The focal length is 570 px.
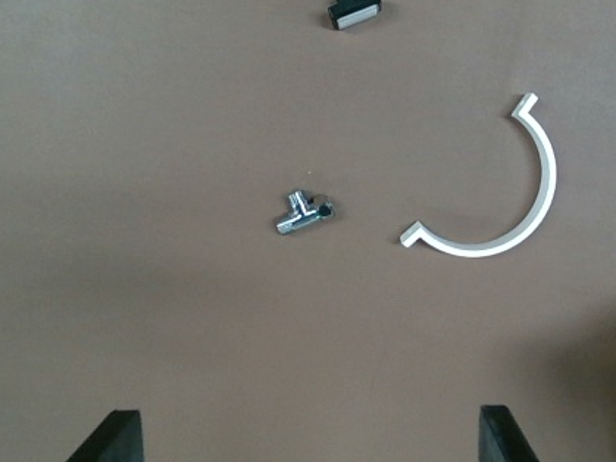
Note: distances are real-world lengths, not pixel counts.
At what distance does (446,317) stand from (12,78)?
1.637 feet

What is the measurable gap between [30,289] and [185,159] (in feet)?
0.707

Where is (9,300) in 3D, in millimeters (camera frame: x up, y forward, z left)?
(-72, 620, 310)

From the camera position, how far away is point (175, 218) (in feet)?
1.942

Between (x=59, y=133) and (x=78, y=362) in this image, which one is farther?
(x=78, y=362)

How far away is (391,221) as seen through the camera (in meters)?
0.579

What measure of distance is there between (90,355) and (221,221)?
20.4 cm

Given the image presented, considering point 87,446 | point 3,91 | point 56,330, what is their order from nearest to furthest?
point 87,446, point 3,91, point 56,330

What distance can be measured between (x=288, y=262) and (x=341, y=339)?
3.91 inches

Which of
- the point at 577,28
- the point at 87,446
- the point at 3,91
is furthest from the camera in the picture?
the point at 3,91

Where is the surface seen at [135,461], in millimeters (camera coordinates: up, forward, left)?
(-60, 154, 44)

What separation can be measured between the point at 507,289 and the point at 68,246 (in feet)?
1.500

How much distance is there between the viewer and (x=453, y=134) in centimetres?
55.8

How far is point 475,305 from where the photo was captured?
590 millimetres

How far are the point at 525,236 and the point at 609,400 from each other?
0.214m

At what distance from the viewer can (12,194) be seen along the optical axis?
1.961 ft

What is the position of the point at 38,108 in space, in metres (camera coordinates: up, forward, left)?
(0.122, 0.579, 0.266)

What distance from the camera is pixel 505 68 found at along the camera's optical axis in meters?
0.542

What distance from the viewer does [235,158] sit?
0.576m

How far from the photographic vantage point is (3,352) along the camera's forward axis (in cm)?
63.1

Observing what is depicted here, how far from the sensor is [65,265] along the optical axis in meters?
0.609

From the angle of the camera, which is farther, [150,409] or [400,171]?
[150,409]

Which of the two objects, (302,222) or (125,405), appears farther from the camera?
(125,405)
